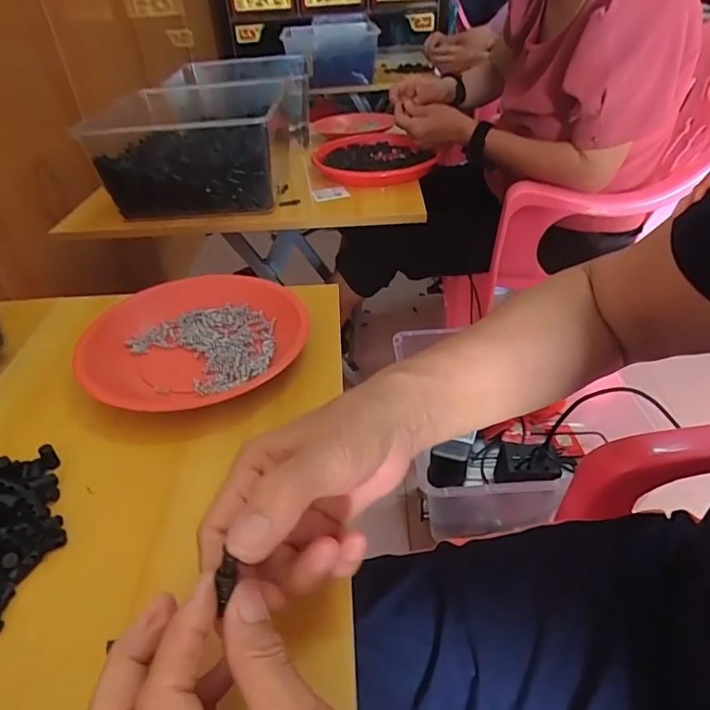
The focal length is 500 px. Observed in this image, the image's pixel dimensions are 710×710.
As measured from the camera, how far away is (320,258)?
1.28 m

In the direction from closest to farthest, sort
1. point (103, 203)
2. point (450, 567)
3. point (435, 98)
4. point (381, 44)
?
1. point (450, 567)
2. point (103, 203)
3. point (435, 98)
4. point (381, 44)

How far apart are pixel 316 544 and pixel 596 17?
736mm

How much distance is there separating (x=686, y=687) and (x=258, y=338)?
40.9cm

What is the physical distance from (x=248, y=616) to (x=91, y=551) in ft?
0.57

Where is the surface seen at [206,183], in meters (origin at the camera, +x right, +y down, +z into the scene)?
(-0.228, -0.263, 0.762)

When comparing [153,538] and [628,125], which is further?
[628,125]

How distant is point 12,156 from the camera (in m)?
0.88

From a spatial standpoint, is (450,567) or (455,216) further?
(455,216)

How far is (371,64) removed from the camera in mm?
1796

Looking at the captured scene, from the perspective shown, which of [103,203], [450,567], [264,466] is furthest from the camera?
[103,203]

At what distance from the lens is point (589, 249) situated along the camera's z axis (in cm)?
91.1

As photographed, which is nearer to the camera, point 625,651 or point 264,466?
point 264,466

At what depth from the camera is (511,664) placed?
0.36 metres

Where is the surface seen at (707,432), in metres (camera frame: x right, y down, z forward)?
(0.288, 0.064, 0.407)

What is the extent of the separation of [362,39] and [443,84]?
3.000 ft

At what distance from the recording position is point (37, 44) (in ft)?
3.28

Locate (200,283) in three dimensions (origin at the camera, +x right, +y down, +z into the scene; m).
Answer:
(-0.158, -0.073, 0.507)

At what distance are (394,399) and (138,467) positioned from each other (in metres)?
0.20

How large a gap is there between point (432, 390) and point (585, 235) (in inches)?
28.92

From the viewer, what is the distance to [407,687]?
0.36 meters

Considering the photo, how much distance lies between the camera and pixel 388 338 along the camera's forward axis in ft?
4.35

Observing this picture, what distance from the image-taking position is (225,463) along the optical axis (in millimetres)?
377
